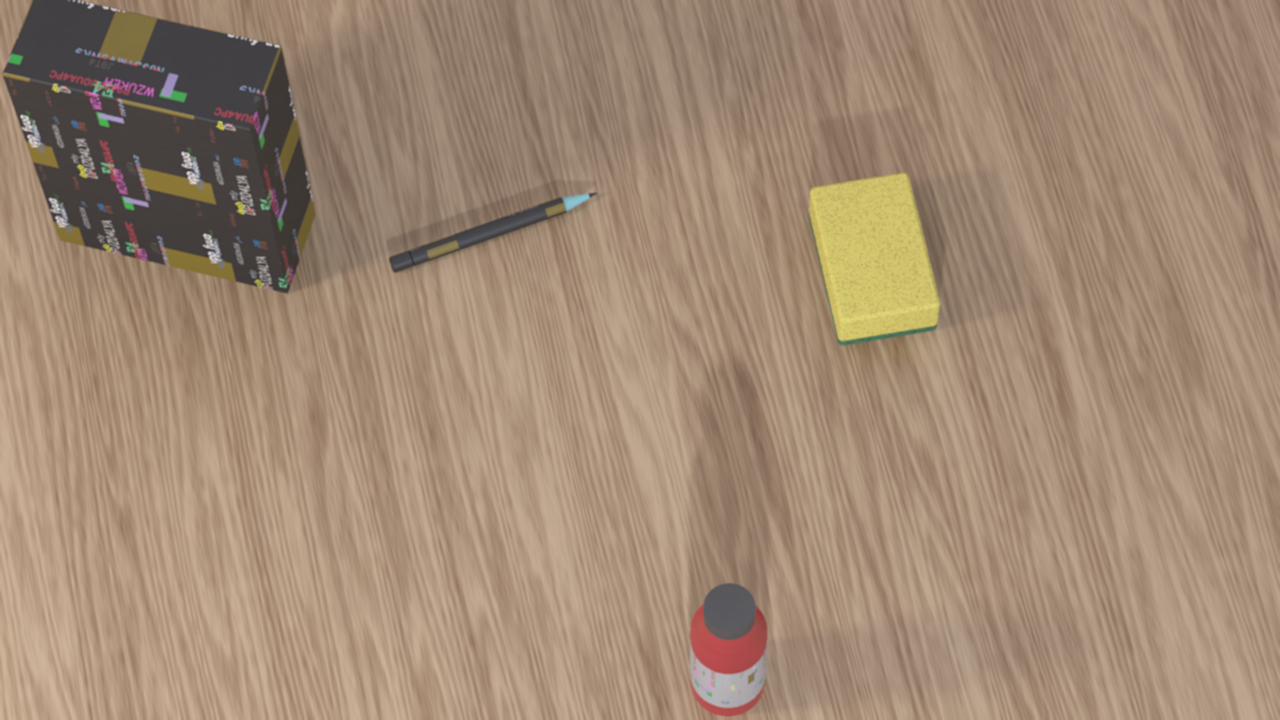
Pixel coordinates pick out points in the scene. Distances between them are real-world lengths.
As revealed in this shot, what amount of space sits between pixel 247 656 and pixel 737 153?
459 mm

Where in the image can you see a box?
[163, 141]

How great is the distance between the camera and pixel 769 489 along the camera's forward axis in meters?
2.104

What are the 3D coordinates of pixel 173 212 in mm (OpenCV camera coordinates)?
(-288, -91, 2108)

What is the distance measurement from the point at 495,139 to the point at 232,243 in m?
0.198

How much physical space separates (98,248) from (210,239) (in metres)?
0.096

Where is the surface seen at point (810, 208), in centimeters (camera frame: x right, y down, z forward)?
(10.9, -9.6, 217.3)

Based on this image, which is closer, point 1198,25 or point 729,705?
point 729,705

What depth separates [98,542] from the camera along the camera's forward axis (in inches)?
82.46

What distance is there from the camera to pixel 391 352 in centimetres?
215.0

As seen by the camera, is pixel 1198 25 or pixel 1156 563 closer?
pixel 1156 563

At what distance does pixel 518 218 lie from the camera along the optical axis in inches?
85.80

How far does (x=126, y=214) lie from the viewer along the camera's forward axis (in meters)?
2.128

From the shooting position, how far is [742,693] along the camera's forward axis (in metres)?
2.008

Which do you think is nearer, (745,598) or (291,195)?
(745,598)

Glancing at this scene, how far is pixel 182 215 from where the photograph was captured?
2.108 m

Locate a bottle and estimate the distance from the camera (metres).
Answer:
(728, 651), 1.958 metres

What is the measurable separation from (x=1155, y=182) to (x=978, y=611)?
323mm

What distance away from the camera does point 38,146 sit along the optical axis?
2077mm
